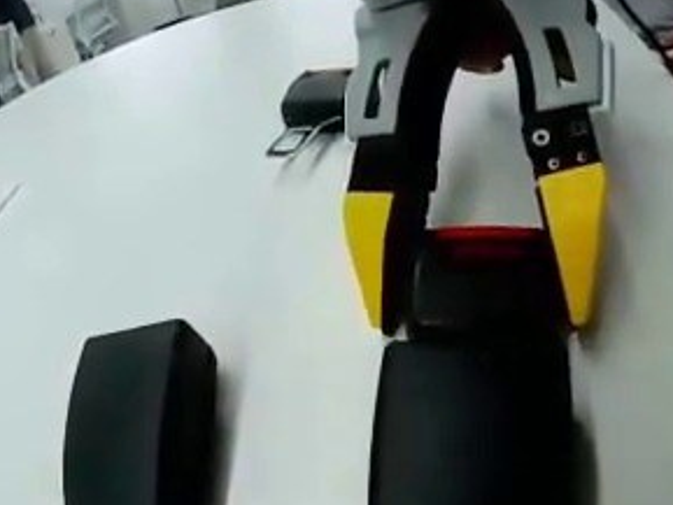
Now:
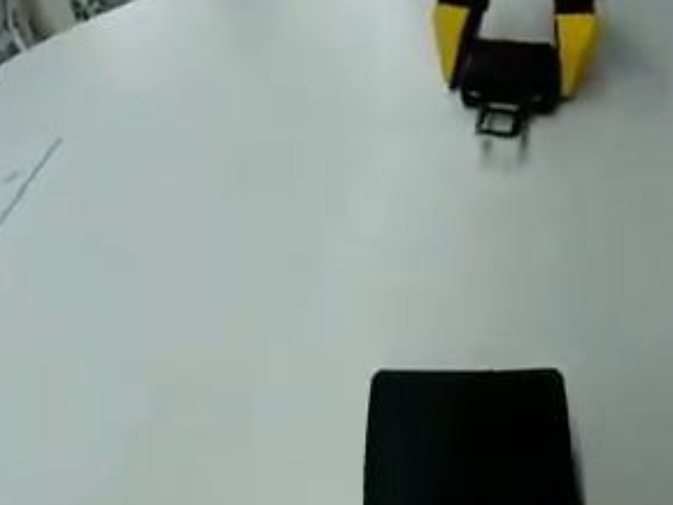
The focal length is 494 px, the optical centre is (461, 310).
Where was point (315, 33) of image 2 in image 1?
[218, 75]
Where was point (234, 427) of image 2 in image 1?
[64, 373]
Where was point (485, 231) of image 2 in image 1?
[261, 224]
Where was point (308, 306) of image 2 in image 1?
[128, 289]
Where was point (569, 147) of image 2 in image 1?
hidden
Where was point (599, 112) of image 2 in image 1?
hidden
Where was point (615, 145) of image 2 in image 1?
hidden
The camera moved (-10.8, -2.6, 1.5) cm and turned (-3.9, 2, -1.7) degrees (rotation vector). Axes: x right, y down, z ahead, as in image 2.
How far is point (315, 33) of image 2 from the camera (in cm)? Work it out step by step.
In image 1: (218, 75)
Lens distortion: too large to triangulate
Depth by eye ~ 32.3 cm
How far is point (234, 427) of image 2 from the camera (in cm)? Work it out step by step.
In image 1: (64, 373)
Lens distortion: too large to triangulate
Depth by eye ~ 14.6 cm
